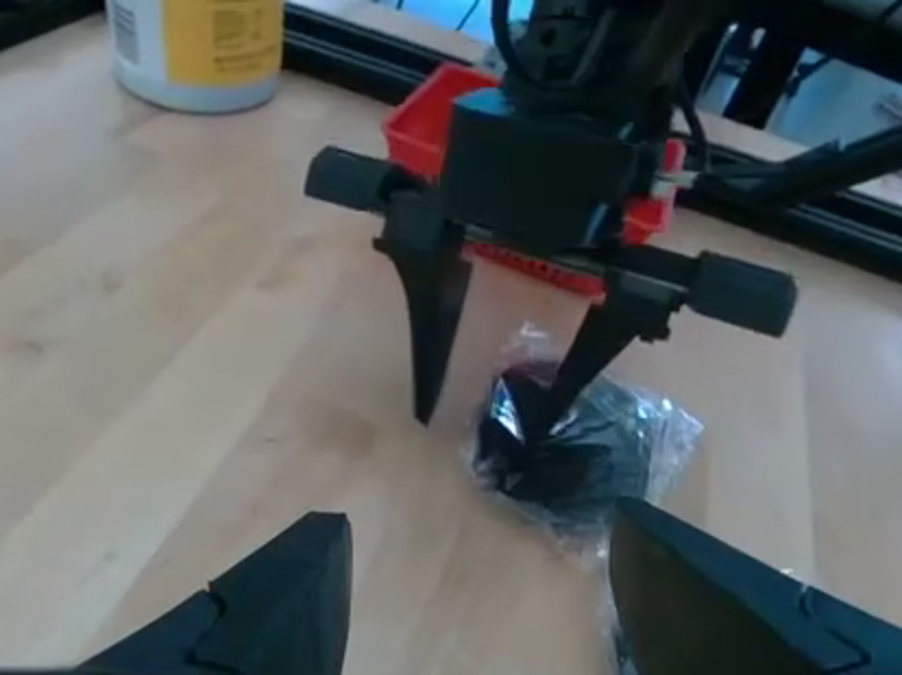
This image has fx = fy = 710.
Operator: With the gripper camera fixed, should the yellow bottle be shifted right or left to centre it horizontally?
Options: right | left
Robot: right
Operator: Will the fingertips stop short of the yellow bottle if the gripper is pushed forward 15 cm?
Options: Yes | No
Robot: Yes
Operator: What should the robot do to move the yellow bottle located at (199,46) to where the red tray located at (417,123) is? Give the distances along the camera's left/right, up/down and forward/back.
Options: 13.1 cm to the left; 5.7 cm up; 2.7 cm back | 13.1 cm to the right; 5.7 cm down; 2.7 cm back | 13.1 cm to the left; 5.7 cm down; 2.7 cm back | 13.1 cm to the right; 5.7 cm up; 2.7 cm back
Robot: 13.1 cm to the right; 5.7 cm down; 2.7 cm back
